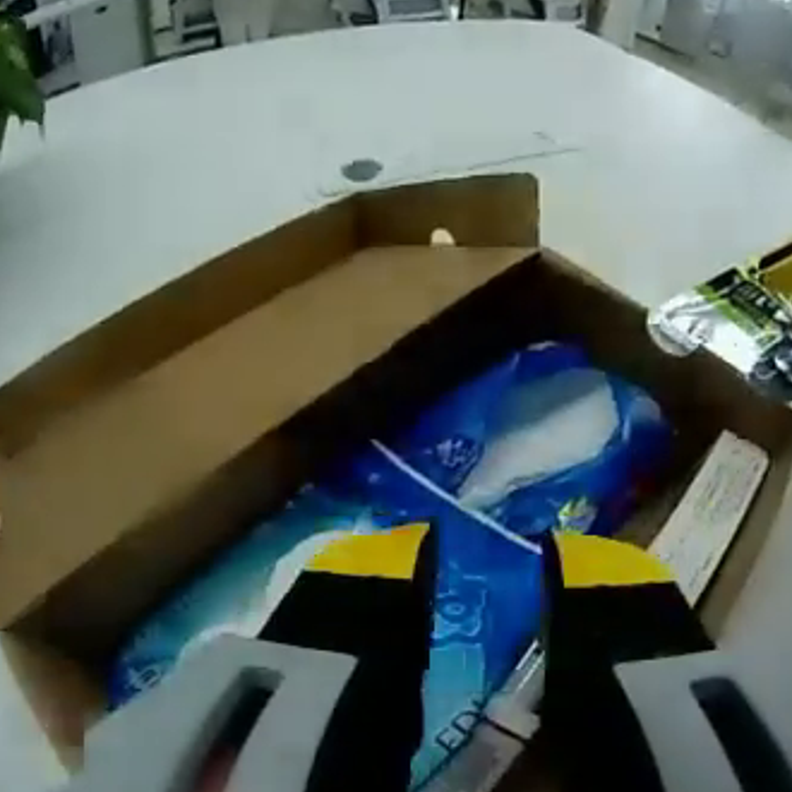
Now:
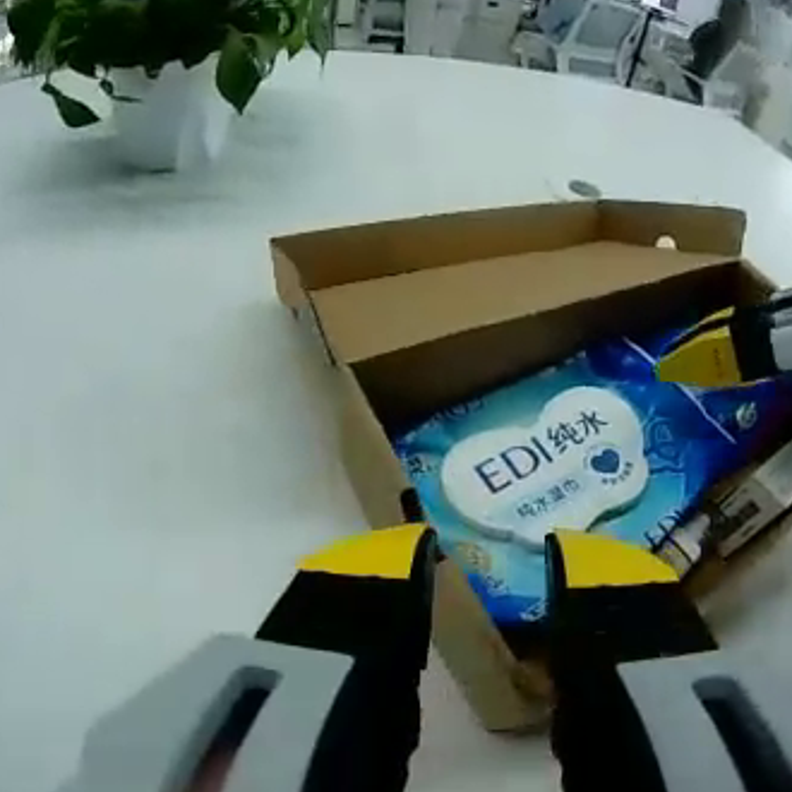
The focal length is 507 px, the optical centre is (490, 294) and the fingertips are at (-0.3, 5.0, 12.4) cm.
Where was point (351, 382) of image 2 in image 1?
[3, 656]
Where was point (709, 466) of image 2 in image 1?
[525, 611]
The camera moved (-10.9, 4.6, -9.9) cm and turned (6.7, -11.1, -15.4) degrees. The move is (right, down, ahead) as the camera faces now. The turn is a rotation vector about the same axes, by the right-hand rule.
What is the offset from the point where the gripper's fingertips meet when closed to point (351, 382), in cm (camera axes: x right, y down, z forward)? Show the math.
In image 1: (3, 656)
Lens distortion: too large to triangulate
Depth by eye: about 18.9 cm
Right of the camera: about -5.4 cm
Down from the camera: about 3.4 cm
Offset = (right, down, depth) - fingertips = (-5.4, 3.4, 18.9) - (-0.3, 5.0, 12.4) = (-5.1, -1.6, 6.5) cm
Between the fingers? no
